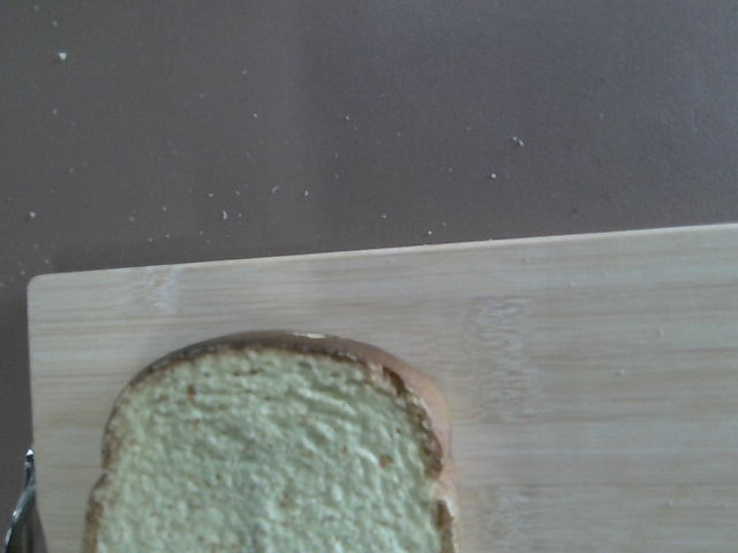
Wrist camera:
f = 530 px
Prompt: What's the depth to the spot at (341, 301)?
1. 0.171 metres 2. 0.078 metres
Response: 1

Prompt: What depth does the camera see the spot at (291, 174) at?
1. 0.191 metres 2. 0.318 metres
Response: 1

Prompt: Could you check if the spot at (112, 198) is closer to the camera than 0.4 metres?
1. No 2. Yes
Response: 2

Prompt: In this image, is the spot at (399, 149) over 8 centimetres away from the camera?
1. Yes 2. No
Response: 1

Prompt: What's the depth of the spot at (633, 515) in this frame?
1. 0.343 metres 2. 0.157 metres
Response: 2

